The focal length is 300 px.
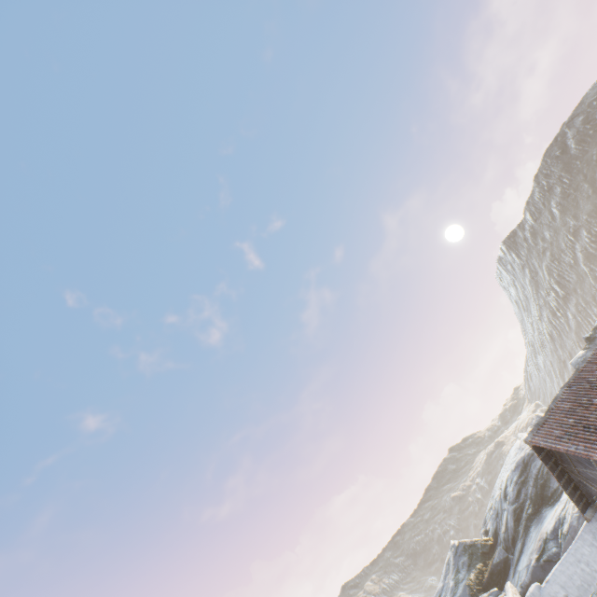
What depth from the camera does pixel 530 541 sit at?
21766mm

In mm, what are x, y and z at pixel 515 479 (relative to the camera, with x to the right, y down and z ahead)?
(18857, 15775, 25953)

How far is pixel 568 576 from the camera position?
490 inches

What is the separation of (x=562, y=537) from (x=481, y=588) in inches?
399

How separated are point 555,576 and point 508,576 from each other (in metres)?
14.5

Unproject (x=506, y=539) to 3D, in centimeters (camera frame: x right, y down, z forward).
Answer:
(1693, 1967, 2434)

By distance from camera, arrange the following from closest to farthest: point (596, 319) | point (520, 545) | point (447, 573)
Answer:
1. point (520, 545)
2. point (447, 573)
3. point (596, 319)

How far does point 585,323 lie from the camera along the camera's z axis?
7912 centimetres

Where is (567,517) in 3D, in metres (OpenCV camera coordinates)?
(15.21, 12.37, 16.88)

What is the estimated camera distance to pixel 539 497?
23547 millimetres

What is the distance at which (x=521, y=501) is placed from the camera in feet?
80.2

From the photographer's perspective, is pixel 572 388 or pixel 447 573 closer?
pixel 572 388

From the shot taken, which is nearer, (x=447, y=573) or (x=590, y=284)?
(x=447, y=573)

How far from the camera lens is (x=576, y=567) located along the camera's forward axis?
12.5m

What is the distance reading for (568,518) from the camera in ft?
54.7

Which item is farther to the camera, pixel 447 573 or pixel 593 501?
pixel 447 573

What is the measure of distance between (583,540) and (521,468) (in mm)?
15786

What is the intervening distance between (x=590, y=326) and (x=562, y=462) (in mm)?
90684

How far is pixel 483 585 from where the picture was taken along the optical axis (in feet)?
75.3

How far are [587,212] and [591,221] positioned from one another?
3113 mm

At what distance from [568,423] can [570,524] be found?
26.2 ft

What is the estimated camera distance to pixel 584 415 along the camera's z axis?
12.2 metres

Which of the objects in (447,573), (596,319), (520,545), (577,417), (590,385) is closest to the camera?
(577,417)
